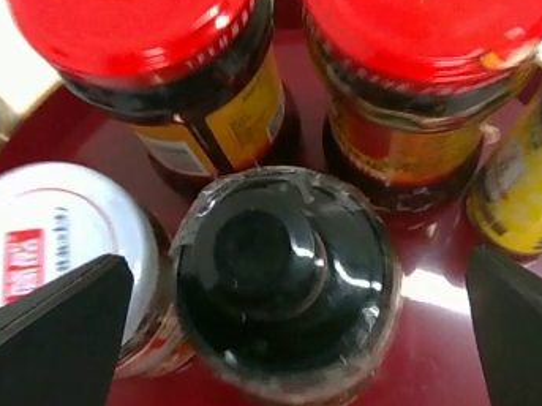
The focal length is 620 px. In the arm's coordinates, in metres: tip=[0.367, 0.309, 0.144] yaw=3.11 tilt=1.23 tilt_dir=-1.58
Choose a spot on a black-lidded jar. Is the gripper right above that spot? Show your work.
Black-lidded jar: pixel (288, 275)
Where the gripper would land: (296, 266)
Error right in the image: about 0.002 m
Error up in the image: about -0.009 m
Image right, in the arm's axes = (cos(yaw), sin(yaw)) = (cos(3.11), sin(3.11)) = (-1.000, 0.032)
Image up, in the arm's axes = (-sin(yaw), cos(yaw)) = (-0.032, -1.000)
Move = error right * image right + error up * image up = 0.002 * (-1.000, 0.032) + (-0.009) * (-0.032, -1.000) = (-0.002, 0.009) m
Target = tip + move = (0.367, 0.309) + (-0.002, 0.009) = (0.365, 0.318) m
Distance to move = sqrt((-0.002)^2 + 0.009^2) = 0.009 m
Lined up (within 0.02 m)? 0.009 < 0.02, so yes
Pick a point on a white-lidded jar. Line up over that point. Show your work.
White-lidded jar: pixel (46, 218)
Where the gripper would land: (296, 266)
Error right in the image: about -0.074 m
Error up in the image: about 0.020 m
Image right, in the arm's axes = (cos(yaw), sin(yaw)) = (cos(3.11), sin(3.11)) = (-1.000, 0.032)
Image up, in the arm's axes = (-sin(yaw), cos(yaw)) = (-0.032, -1.000)
Move = error right * image right + error up * image up = -0.074 * (-1.000, 0.032) + 0.020 * (-0.032, -1.000) = (0.073, -0.022) m
Target = tip + move = (0.367, 0.309) + (0.073, -0.022) = (0.440, 0.287) m
Distance to move = sqrt(0.073^2 + (-0.022)^2) = 0.076 m
Lined up before moving (within 0.02 m)? 0.076 >= 0.02, so no
